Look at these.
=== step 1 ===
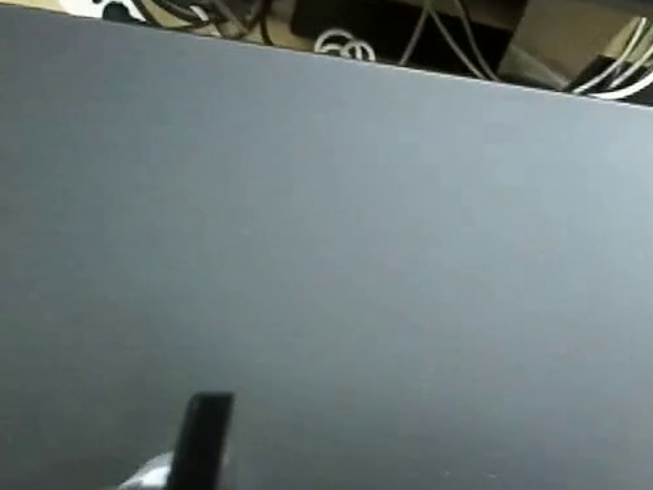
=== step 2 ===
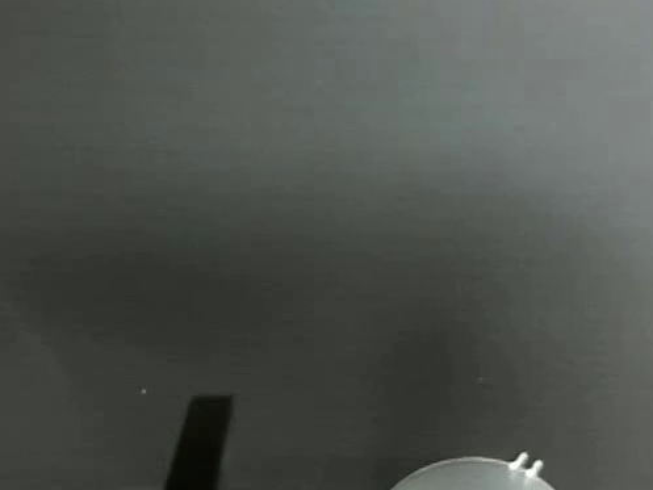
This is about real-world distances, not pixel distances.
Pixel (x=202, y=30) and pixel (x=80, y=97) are 0.036 m apart.
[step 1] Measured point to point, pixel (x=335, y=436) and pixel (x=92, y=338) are 0.141 m apart.
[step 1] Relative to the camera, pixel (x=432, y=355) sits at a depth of 0.497 m.
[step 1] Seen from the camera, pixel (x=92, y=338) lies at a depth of 0.515 m.
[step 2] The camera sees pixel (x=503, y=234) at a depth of 0.247 m.
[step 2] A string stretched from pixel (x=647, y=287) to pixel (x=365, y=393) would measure 0.078 m.
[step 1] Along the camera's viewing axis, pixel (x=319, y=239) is 0.500 m out.
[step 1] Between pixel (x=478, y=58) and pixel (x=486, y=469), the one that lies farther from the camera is pixel (x=478, y=58).
